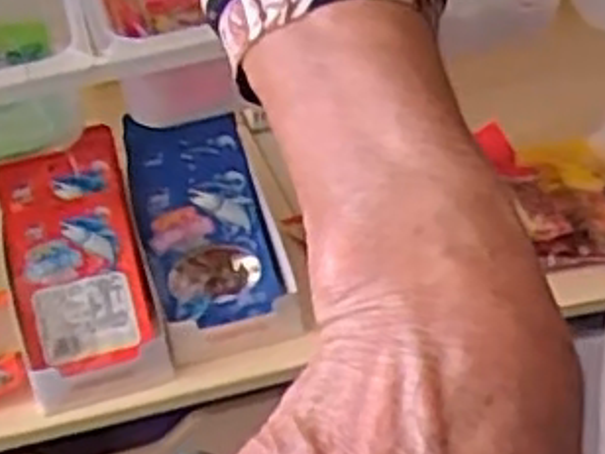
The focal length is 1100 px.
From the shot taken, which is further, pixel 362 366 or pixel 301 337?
pixel 301 337

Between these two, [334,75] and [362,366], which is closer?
[362,366]

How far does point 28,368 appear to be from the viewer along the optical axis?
92.2 cm

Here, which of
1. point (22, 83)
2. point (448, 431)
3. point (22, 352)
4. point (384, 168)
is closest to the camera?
point (448, 431)

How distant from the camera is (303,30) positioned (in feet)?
1.069

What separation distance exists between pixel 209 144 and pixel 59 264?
0.633 feet

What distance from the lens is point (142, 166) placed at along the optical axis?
41.42 inches

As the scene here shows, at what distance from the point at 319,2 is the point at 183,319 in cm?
68.9

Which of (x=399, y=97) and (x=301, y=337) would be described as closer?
(x=399, y=97)

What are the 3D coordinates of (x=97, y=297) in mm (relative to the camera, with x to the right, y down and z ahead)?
(-186, 64, 984)

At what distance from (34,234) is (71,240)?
0.034 metres

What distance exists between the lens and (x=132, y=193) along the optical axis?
1037mm

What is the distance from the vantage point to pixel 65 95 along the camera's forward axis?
0.876 meters

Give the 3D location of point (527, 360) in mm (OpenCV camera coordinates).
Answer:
(51, 30, 254)

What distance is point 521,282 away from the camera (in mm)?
264

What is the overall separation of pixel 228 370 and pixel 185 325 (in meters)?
0.056

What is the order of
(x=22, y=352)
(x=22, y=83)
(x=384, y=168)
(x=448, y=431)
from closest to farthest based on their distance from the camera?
(x=448, y=431)
(x=384, y=168)
(x=22, y=83)
(x=22, y=352)

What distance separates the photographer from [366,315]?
0.887 feet

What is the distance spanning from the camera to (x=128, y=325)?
3.211ft

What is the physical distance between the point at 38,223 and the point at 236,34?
0.685 meters

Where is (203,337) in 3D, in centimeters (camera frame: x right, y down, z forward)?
(-8.9, 9.8, 97.7)

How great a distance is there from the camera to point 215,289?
1024 mm

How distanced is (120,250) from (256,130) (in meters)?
0.368
